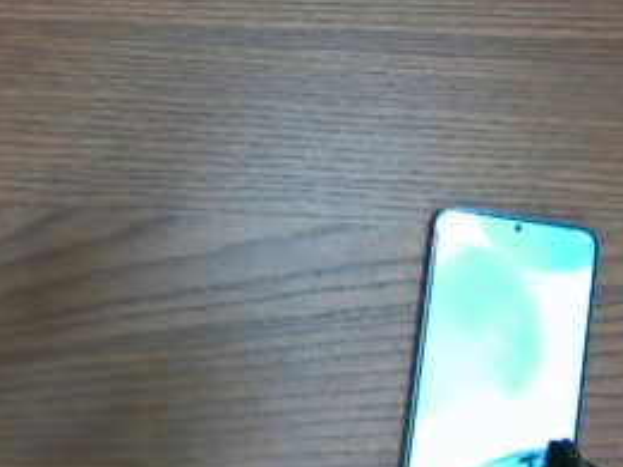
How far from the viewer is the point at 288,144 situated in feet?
1.221

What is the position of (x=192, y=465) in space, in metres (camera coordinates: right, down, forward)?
(-0.055, 0.107, 0.356)

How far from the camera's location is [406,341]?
0.376m

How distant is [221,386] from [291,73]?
0.151m

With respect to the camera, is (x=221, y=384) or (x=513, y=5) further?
(x=513, y=5)

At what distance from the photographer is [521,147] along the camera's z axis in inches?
15.39

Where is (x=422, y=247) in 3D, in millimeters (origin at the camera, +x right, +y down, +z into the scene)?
(50, 7, 380)

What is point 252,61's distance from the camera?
372 millimetres

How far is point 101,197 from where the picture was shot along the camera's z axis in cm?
35.6

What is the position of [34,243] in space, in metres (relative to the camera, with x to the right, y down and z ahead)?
(-0.129, 0.005, 0.349)

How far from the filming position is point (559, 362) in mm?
379

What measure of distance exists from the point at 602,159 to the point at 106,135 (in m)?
0.235

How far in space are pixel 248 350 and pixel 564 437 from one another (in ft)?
0.483

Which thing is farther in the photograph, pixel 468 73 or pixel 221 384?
pixel 468 73

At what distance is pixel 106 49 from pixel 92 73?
0.014 metres

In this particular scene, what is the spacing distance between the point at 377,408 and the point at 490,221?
10.0 cm

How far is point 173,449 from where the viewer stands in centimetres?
35.5

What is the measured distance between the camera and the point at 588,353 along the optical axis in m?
0.390

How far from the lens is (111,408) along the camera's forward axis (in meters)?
0.351

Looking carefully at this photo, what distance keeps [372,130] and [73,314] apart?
16.6 centimetres
